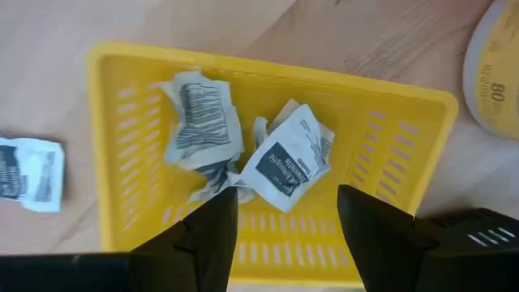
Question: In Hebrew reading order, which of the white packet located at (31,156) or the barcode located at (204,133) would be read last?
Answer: the white packet

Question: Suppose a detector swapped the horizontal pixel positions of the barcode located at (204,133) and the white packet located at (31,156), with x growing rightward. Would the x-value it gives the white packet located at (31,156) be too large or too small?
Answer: too large

